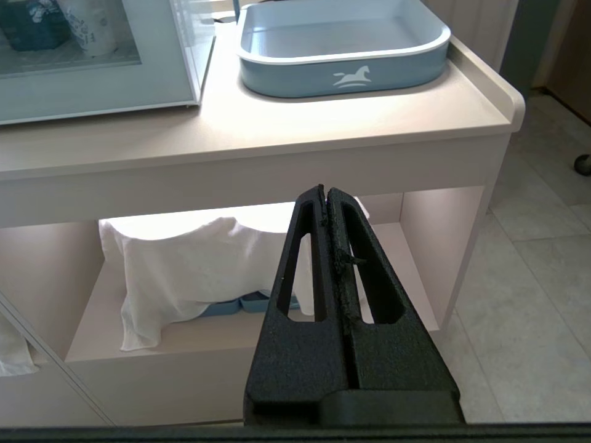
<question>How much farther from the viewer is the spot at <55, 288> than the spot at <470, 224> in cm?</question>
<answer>About 18.6 centimetres.</answer>
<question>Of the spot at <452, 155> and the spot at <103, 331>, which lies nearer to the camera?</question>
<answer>I'd say the spot at <452, 155>.</answer>
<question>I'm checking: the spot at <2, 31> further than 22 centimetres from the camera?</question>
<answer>yep</answer>
